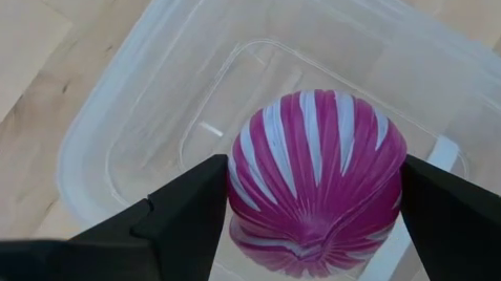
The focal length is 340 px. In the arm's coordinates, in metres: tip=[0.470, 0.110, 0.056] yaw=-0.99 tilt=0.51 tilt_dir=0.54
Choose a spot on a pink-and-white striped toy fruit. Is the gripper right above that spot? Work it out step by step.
Pink-and-white striped toy fruit: at (317, 156)
Spot straight below the gripper: (315, 172)
Offset right in the image ≈ -0.002 m
Offset up in the image ≈ 0.004 m
Image right, in the arm's axes = (cos(yaw), sin(yaw)) = (cos(-0.99), sin(-0.99)) = (0.549, -0.836)
Image up, in the arm's axes = (-sin(yaw), cos(yaw)) = (0.836, 0.549)
Move = offset right × image right + offset up × image up = -0.002 × (0.549, -0.836) + 0.004 × (0.836, 0.549) = (0.002, 0.004) m
New position = tip + move = (0.470, 0.110) + (0.002, 0.004) = (0.472, 0.114) m
Distance to move = √(0.002² + 0.004²) = 0.004 m
Lined up (within 0.02 m)? 0.004 < 0.02, so yes
